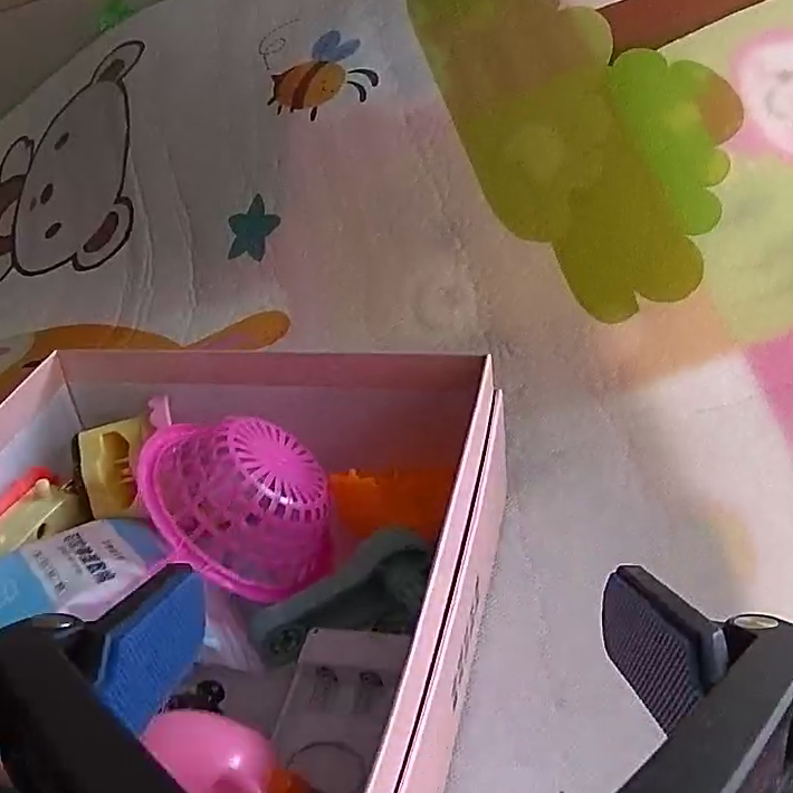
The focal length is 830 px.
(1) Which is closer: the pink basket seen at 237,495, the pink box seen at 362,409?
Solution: It's the pink basket.
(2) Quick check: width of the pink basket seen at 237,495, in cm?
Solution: 6.0 centimetres wide.
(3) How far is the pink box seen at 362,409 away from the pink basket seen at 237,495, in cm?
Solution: I get 6.4 centimetres.
